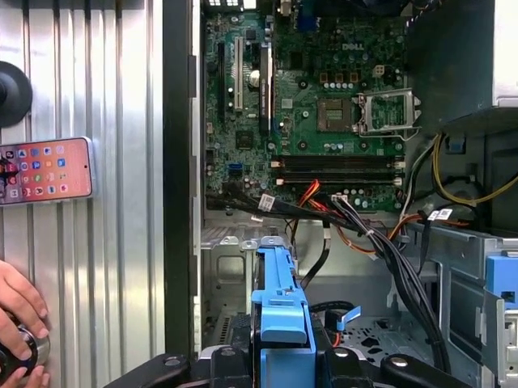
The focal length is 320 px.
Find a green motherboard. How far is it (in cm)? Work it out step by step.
Position in the image: (320, 68)
Endpoints: (301, 192), (307, 32)
Span in pixels = √((307 - 301)² + (192 - 32)²) = 160 px
Real span ≈ 19.7 cm
Depth = focal length · real span / span in pixels = 320 · 19.7 / 160 = 39.4 cm
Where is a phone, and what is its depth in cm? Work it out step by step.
Position in the image: (53, 170)
Endpoints: (43, 141), (48, 201)
Span in pixels = √((48 - 43)² + (201 - 141)²) = 60 px
Real span ≈ 7.6 cm
Depth = focal length · real span / span in pixels = 320 · 7.6 / 60 = 40.5 cm
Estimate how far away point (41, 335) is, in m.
0.406
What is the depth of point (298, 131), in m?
0.394
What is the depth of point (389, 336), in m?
0.377
